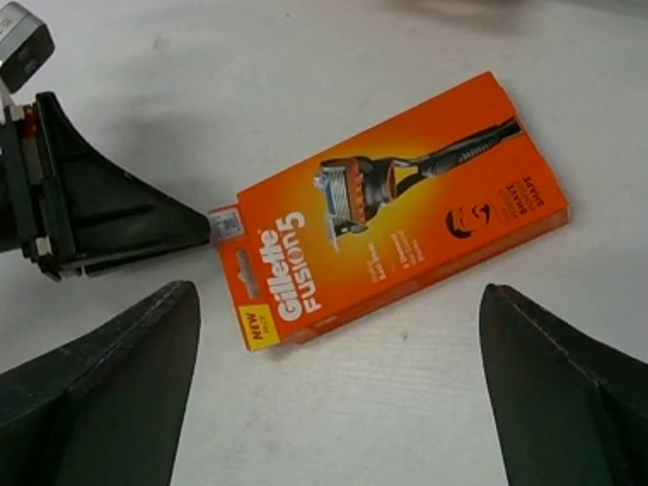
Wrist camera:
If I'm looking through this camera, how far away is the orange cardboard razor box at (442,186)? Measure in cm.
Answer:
The orange cardboard razor box at (442,186) sits about 38.0 cm away.
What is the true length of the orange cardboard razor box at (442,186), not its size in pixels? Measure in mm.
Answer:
Roughly 194 mm at its longest.
